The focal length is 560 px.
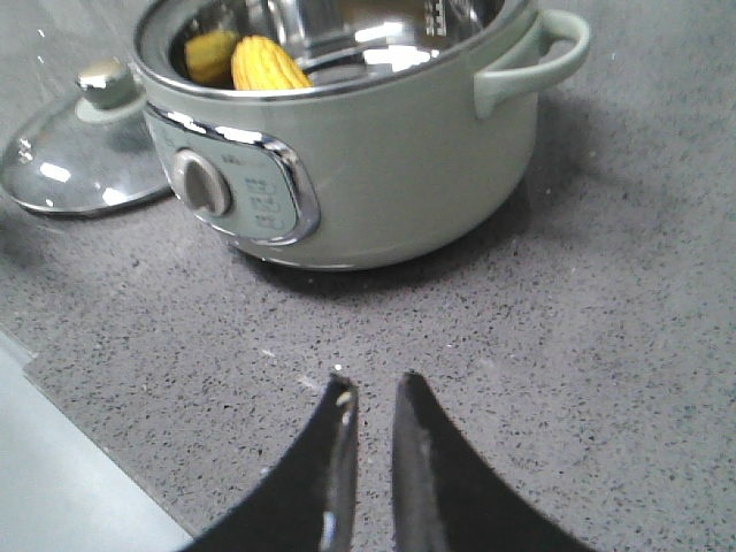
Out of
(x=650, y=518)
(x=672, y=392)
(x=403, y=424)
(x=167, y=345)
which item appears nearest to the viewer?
(x=403, y=424)

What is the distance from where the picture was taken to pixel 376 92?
0.849ft

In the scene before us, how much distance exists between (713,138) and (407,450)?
0.41m

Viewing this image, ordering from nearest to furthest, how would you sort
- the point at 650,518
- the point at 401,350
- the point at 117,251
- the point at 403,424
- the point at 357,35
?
the point at 403,424, the point at 650,518, the point at 401,350, the point at 117,251, the point at 357,35

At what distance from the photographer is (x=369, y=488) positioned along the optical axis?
267mm

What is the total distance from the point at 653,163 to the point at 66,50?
0.67 m

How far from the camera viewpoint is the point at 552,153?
41.7 centimetres

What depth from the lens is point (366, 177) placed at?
0.946ft

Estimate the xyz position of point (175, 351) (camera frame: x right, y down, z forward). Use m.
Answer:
(-0.119, 0.053, 0.342)

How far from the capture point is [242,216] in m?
0.31

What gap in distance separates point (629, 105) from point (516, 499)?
0.44 metres

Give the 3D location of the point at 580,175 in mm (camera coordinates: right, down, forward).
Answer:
(145, -62, 395)

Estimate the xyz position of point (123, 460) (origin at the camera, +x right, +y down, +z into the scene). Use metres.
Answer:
(-0.130, 0.103, 0.297)

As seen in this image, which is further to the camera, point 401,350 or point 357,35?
point 357,35

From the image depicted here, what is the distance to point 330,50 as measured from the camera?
45.6cm

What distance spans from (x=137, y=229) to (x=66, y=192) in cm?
9.1

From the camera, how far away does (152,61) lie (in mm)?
317

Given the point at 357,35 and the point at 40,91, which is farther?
the point at 40,91

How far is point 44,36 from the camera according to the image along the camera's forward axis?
0.74 metres

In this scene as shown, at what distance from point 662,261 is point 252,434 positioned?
9.93 inches

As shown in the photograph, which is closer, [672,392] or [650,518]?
[650,518]

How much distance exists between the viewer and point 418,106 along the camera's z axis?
269mm
